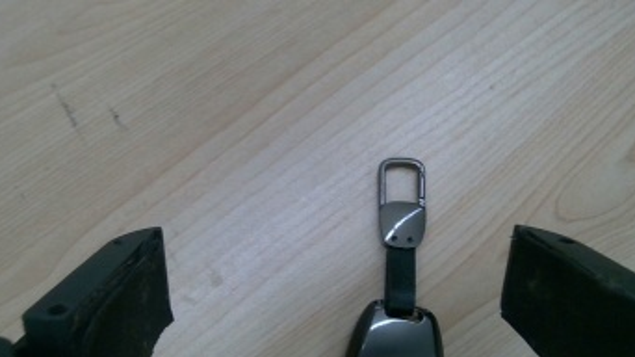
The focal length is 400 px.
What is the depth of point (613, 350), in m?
0.071
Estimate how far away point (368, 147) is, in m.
0.194
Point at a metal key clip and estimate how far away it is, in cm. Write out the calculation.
Pixel: (401, 214)
Opposite edges: (402, 158), (402, 248)
Span in the image = 248 - 158 = 90 px
Real span ≈ 4.3 cm
Distance = focal length · real span / span in the image = 400 · 4.3 / 90 = 19.1 cm
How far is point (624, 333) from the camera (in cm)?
6.9
